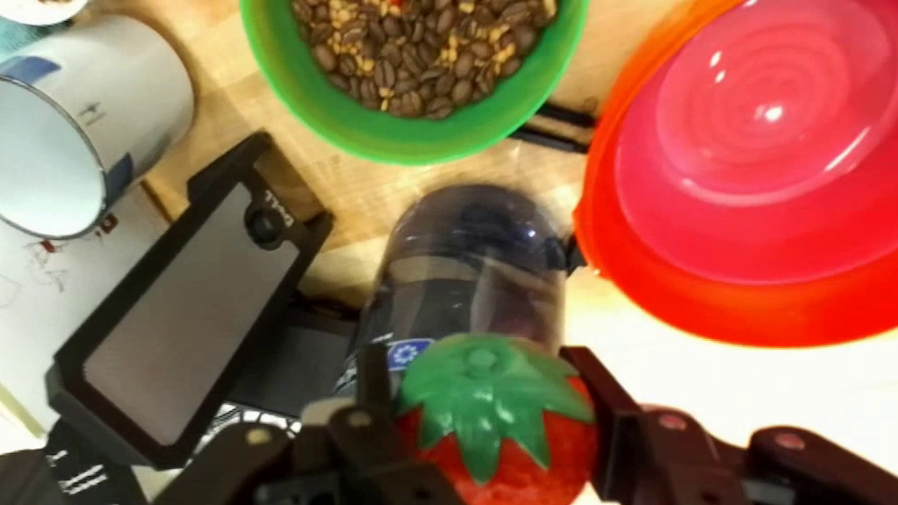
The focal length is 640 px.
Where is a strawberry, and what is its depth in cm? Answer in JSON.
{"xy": [499, 443], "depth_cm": 12.7}
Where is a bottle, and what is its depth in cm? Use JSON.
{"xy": [469, 285], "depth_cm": 25.3}
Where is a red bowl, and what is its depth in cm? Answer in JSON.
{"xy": [756, 312], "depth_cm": 28.1}
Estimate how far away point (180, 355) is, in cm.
25.8
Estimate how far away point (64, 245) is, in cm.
31.3
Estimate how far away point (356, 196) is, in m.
0.34
